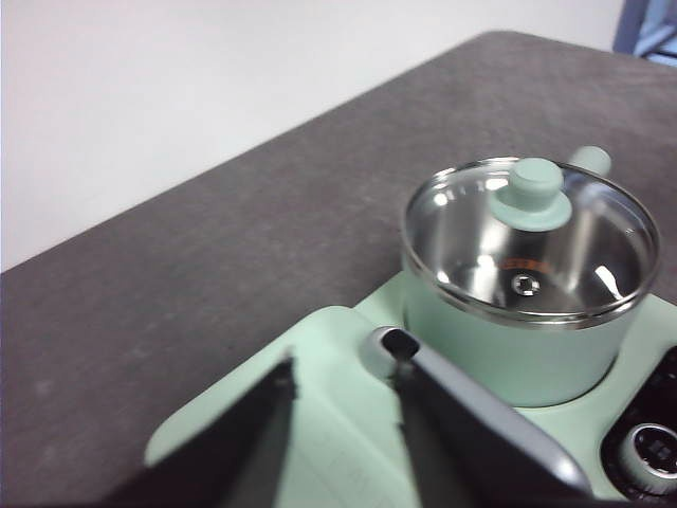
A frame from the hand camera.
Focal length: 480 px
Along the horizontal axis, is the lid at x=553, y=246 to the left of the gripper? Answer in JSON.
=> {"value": false}
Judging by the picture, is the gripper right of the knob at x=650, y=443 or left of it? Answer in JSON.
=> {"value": "left"}
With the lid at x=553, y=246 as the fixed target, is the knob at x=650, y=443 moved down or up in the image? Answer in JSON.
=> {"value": "up"}
